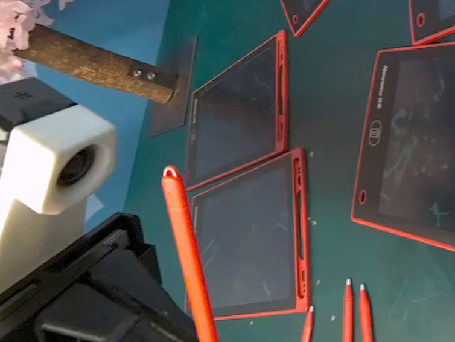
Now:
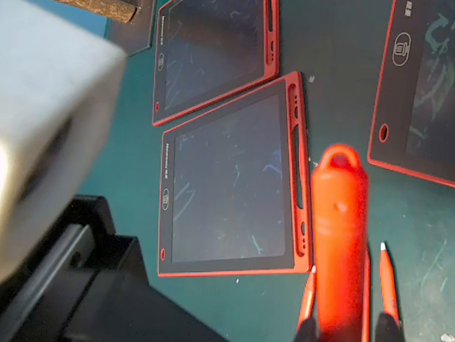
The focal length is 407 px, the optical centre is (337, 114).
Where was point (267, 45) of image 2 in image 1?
[278, 126]
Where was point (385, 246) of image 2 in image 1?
[363, 286]
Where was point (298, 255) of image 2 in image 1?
[299, 297]
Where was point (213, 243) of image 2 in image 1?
[233, 290]
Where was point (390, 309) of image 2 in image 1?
[367, 338]
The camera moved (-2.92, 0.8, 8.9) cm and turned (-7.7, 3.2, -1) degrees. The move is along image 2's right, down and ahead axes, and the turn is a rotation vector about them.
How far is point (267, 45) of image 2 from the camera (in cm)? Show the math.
Match in image 1: (278, 126)
Lens distortion: small, but non-square pixels can throw off triangulation
Estimated depth ≈ 36.5 cm
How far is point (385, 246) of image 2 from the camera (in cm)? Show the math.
Match in image 1: (363, 286)
Lens distortion: small, but non-square pixels can throw off triangulation
Estimated depth ≈ 25.3 cm
